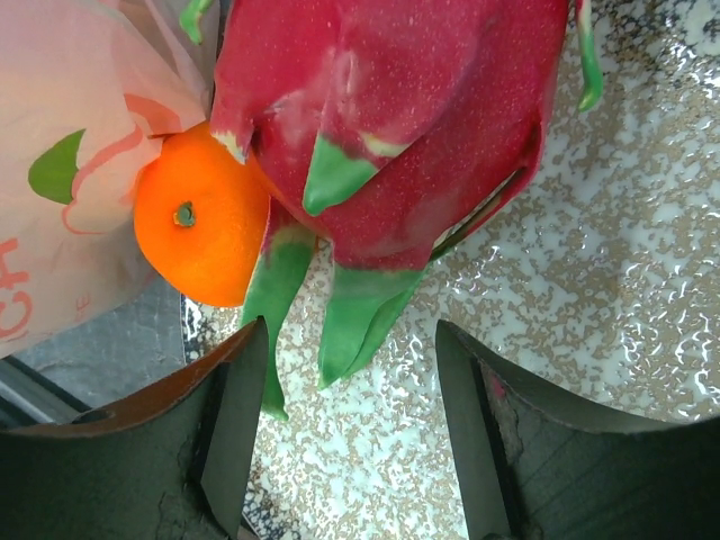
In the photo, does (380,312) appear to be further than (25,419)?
No

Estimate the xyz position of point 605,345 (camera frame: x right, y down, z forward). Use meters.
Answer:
(0.083, 0.025, 0.145)

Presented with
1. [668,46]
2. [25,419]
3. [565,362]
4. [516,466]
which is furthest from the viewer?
[25,419]

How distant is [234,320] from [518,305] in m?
0.136

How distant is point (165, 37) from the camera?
157 millimetres

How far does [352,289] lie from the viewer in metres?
0.138

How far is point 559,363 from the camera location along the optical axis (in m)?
0.153

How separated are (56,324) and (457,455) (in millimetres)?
157

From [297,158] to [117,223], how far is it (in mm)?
113

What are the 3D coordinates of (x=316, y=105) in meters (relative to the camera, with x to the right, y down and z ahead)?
(-0.009, -0.034, 0.090)

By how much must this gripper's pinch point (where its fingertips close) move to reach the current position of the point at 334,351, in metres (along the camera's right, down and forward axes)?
(-0.008, 0.013, 0.034)

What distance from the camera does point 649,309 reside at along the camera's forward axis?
13.8 cm

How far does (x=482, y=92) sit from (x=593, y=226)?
0.255ft

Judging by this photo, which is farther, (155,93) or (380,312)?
(380,312)

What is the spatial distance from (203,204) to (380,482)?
138 mm

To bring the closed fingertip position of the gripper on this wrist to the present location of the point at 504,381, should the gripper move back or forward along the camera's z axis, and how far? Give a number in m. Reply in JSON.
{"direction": "back", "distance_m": 0.058}

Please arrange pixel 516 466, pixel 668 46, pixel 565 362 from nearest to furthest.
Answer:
1. pixel 516 466
2. pixel 668 46
3. pixel 565 362

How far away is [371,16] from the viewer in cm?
8.1

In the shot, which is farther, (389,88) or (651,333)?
(651,333)

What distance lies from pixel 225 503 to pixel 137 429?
4.6 centimetres

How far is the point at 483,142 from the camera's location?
0.330 feet

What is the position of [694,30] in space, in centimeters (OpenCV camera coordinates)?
(9.5, -6.8, 12.3)

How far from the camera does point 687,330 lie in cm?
13.4

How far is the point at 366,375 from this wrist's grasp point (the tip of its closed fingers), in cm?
4.9

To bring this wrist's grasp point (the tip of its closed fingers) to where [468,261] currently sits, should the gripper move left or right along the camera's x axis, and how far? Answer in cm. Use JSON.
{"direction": "right", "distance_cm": 4.3}

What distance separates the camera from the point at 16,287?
14.1 centimetres

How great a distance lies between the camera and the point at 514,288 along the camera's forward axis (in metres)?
0.158
